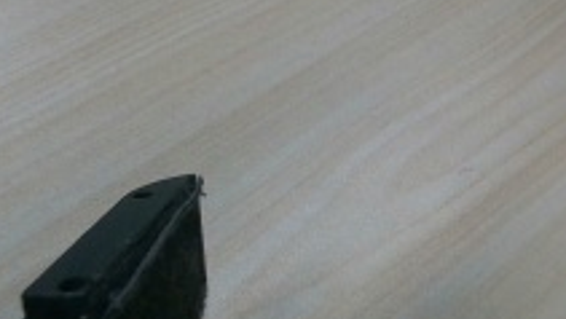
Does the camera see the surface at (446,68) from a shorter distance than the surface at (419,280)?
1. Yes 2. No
2
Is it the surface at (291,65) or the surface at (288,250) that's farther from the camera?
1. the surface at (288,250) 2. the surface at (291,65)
2
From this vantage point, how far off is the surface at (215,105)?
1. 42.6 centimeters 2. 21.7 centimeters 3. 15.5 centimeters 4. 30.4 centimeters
3
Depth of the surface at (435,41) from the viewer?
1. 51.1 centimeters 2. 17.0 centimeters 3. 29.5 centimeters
2
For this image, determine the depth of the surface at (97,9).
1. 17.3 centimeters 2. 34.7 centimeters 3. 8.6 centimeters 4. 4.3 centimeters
1
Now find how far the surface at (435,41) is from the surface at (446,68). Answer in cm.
1.1 centimeters.
